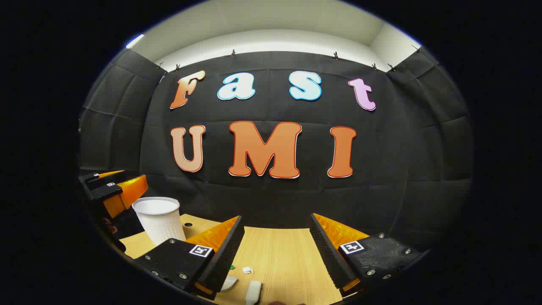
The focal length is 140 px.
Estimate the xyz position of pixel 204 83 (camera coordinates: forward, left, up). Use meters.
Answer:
(0.670, 0.429, 0.525)

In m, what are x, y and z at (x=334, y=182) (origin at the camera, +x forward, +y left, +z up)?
(0.609, -0.312, -0.151)

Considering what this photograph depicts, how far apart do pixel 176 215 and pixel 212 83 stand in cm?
81.8

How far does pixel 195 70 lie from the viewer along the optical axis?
2.242ft

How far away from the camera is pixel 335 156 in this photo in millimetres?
606

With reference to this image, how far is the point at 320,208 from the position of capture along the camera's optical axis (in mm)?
615

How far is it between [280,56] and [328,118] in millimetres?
571

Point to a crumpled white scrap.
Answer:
[247,269]

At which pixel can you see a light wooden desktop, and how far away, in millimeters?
(279, 254), 449 millimeters

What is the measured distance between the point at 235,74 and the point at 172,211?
0.850m

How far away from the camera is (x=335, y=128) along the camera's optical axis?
607mm

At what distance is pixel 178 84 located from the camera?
26.87 inches

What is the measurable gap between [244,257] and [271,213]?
29.3cm

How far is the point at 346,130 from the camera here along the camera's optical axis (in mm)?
603

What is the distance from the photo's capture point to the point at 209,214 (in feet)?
2.134

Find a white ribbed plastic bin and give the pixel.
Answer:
(158,220)

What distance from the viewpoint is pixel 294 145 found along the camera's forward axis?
62.1 cm
